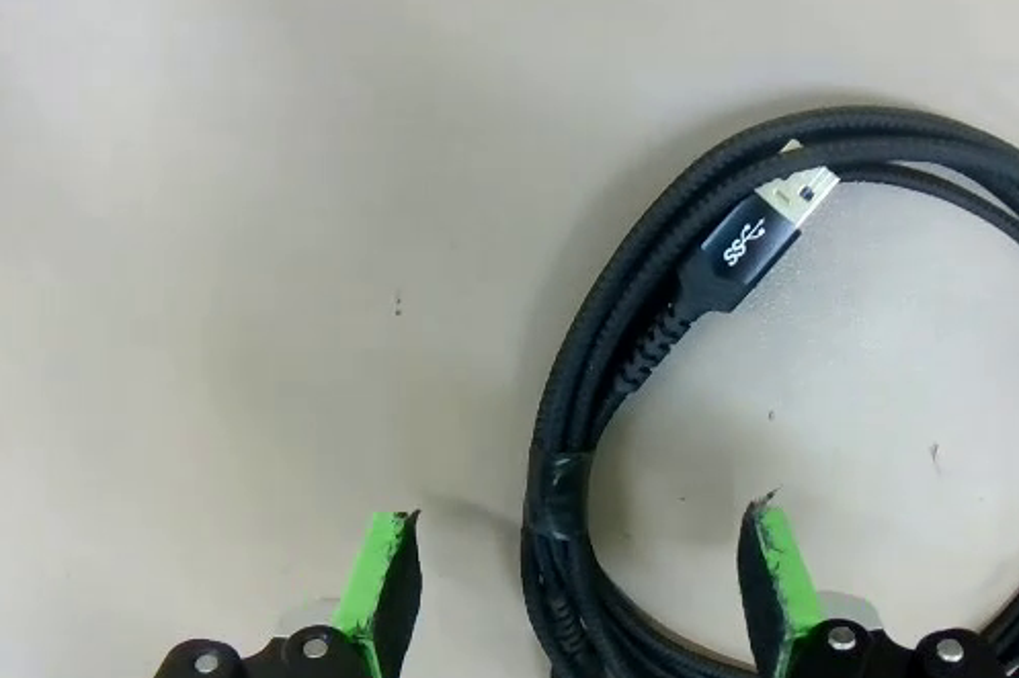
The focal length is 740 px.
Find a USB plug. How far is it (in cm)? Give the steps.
Location: (726, 265)
Opposite edges: (679, 316), (818, 168)
Size in pixels = sqrt((818 - 679)^2 + (316 - 168)^2) = 203 px
Physical size ≈ 3.8 cm
Depth = focal length * physical size / size in pixels = 740 * 3.8 / 203 = 13.9 cm
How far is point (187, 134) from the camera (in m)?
0.140
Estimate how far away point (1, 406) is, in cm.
15.9
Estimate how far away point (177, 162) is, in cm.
14.2
